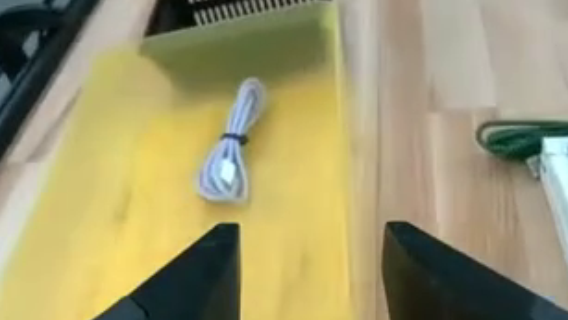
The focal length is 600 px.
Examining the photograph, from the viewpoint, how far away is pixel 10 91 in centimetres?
56.7

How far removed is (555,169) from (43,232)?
28.9cm

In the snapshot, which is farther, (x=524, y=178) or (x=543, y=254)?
(x=524, y=178)

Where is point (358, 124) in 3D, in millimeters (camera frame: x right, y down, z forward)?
(52, -25, 425)

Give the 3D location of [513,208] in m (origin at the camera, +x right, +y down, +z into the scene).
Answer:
(0.129, 0.027, 0.344)

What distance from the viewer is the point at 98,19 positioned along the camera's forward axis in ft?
2.154

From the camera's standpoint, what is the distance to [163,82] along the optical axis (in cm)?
48.5

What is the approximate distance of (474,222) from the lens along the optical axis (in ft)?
1.127

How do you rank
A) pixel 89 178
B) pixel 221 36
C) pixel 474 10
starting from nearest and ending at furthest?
pixel 89 178 < pixel 221 36 < pixel 474 10

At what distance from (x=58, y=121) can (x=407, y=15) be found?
321mm

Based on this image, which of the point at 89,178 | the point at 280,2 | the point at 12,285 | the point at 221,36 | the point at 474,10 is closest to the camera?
the point at 12,285

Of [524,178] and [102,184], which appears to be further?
[102,184]

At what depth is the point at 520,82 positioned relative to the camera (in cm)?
41.2

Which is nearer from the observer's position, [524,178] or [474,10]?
[524,178]

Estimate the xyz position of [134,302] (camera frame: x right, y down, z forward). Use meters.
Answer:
(-0.019, 0.018, 0.074)

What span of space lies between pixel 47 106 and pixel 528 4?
0.430 m

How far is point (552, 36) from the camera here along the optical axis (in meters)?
0.437

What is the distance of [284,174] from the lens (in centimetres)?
41.0

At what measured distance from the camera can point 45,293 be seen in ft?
1.119

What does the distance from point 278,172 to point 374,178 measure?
0.220 feet

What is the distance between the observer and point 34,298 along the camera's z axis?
1.085 ft

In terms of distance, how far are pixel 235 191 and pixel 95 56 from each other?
28.8 cm
